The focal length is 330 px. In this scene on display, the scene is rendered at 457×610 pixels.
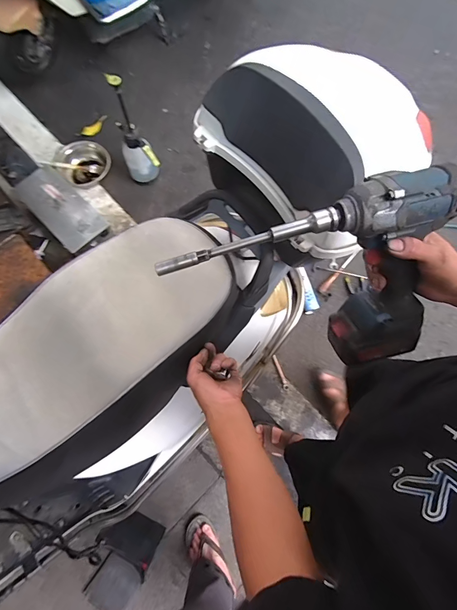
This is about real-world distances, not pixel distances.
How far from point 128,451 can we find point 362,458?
0.61 meters

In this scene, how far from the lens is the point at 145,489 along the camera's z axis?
0.85 meters

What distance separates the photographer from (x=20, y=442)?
0.54 m

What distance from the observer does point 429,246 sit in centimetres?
36.7

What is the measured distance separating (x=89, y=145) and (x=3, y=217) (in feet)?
1.67

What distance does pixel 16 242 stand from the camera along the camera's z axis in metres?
1.27

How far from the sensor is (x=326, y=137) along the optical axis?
18.45 inches

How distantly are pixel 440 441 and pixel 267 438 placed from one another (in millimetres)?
1046

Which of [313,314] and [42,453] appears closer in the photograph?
[42,453]

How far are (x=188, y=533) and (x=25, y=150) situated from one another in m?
1.78

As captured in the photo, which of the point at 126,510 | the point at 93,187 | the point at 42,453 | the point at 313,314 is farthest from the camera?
the point at 93,187

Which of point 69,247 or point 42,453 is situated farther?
point 69,247

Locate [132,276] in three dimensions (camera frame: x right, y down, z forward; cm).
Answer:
(-16.5, -5.0, 57.1)

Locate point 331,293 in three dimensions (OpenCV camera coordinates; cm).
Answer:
(43.8, -4.9, 141.7)

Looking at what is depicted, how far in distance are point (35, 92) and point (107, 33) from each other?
0.45m

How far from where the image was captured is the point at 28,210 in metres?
1.35

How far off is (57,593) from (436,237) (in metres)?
1.36

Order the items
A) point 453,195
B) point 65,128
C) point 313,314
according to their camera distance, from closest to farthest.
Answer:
1. point 453,195
2. point 313,314
3. point 65,128

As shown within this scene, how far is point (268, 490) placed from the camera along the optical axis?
0.41 m

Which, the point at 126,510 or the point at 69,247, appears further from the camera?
the point at 69,247

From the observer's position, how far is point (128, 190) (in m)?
1.54

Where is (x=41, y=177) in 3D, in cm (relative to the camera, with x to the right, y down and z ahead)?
(-75.2, -51.3, 133.6)

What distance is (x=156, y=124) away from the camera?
5.286 ft
